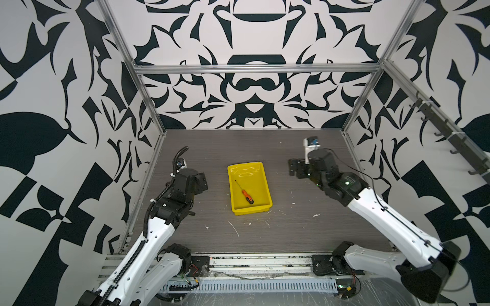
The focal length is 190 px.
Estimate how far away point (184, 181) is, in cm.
55.7
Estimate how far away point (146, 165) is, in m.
1.124
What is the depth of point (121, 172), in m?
0.894
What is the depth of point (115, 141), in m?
0.851
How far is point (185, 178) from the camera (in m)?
0.557
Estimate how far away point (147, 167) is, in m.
1.123
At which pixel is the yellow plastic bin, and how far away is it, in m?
(250, 193), 0.946 m
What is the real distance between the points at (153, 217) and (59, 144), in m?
0.385
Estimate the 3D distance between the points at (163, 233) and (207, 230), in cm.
39.8
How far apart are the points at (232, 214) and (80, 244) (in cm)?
55.0
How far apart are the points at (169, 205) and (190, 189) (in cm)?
7.8
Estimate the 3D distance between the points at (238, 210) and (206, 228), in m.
0.168
